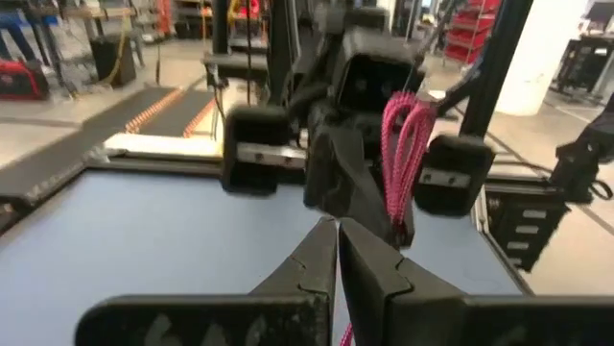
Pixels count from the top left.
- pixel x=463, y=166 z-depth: 8.8 in
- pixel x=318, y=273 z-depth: 2.6 in
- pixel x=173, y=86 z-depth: 144.7 in
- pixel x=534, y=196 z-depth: 25.7 in
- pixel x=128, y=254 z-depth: 17.0 in
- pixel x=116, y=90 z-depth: 135.9 in
